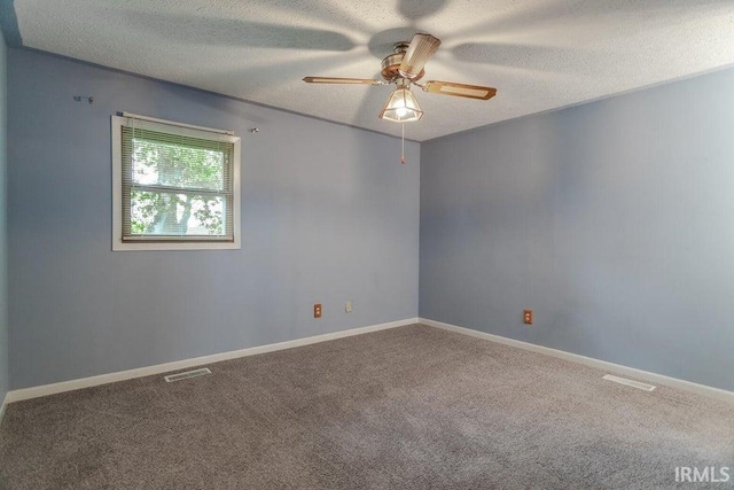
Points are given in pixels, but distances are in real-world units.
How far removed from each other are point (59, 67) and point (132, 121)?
1.66 ft

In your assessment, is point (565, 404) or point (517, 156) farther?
point (517, 156)

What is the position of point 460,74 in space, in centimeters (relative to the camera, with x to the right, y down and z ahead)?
(68, -125, 276)

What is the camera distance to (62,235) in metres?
2.57

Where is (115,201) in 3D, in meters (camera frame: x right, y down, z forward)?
(-1.83, -0.32, 2.75)

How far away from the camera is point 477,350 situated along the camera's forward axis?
11.9 feet

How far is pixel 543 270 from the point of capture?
3617mm

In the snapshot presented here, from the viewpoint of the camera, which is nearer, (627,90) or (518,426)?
(518,426)

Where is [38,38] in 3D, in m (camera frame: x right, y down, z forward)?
(-2.00, -1.26, 2.30)

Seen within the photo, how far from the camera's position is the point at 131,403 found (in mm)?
2430

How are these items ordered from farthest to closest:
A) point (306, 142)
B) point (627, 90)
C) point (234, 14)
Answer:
1. point (306, 142)
2. point (627, 90)
3. point (234, 14)

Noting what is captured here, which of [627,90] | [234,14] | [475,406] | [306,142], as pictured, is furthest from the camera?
[306,142]

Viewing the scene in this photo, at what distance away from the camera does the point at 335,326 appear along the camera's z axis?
4016 mm

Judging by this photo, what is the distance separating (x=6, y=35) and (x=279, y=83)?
64.1 inches

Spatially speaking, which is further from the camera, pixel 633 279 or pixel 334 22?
pixel 633 279

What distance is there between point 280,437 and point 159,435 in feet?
2.16

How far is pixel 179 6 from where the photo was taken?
78.0 inches

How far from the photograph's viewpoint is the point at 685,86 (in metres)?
2.76

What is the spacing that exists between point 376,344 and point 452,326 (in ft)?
3.49

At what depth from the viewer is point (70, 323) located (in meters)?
2.60

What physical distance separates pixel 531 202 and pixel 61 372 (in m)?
4.07

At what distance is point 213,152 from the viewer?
323cm

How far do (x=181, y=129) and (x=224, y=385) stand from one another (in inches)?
79.4
